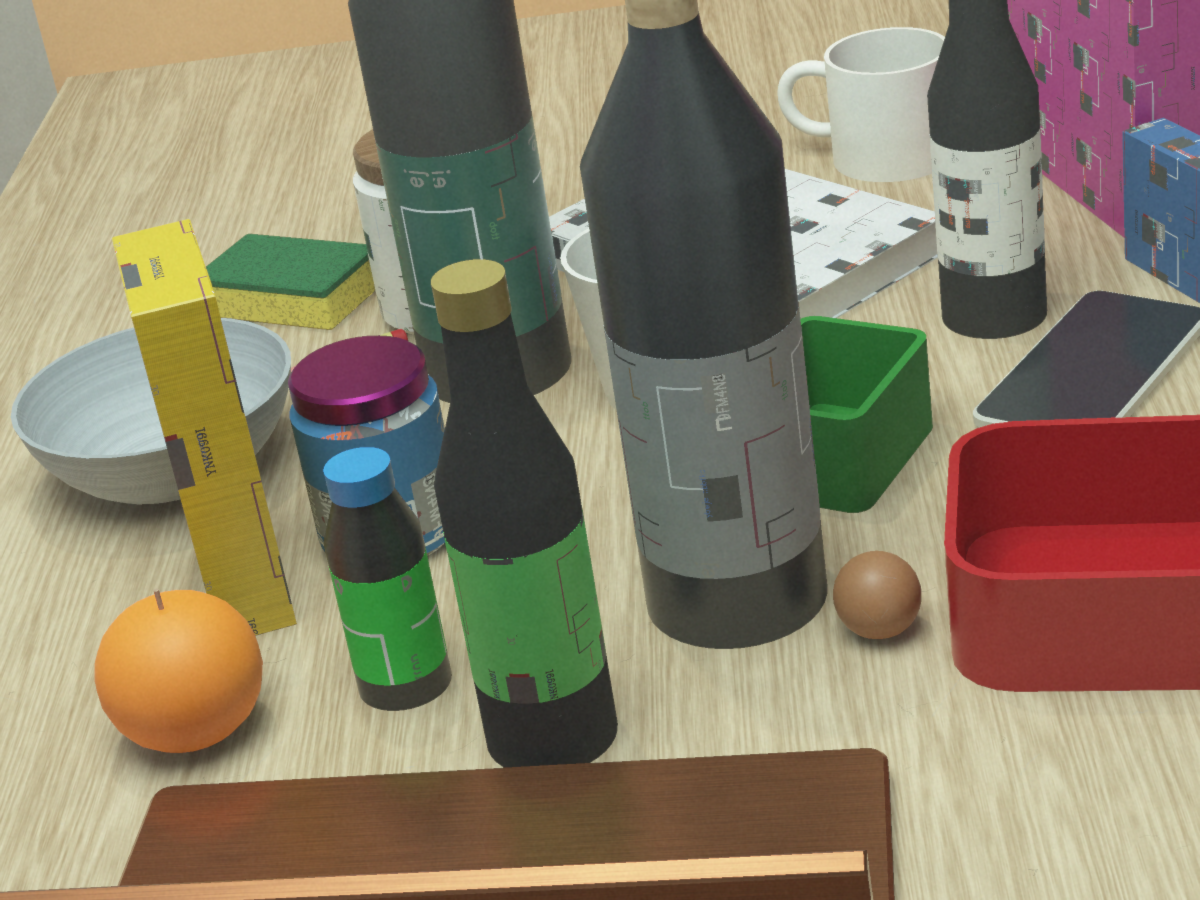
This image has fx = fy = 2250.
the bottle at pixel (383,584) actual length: 5 inches
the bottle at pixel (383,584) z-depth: 40 inches
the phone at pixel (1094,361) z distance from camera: 48 inches
